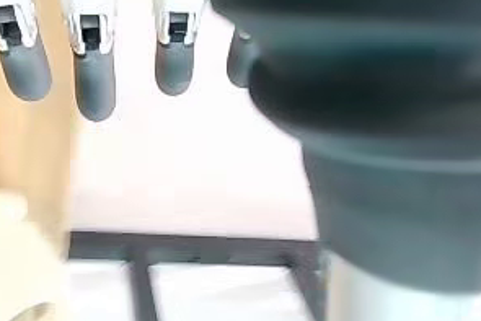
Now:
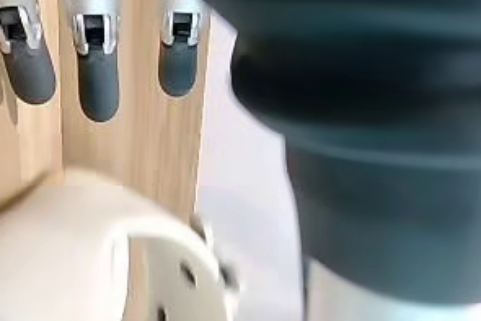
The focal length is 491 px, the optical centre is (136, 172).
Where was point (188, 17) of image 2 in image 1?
on the gripper
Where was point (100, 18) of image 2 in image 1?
on the gripper
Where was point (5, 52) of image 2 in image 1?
on the gripper
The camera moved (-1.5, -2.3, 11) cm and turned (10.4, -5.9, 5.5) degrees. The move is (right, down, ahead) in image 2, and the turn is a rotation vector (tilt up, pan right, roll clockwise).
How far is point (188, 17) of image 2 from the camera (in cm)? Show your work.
In image 1: it moves with the camera, so can't triangulate
Depth ≈ 13.1 cm
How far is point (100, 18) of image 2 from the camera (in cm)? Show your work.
In image 1: it moves with the camera, so can't triangulate
Depth ≈ 13.4 cm
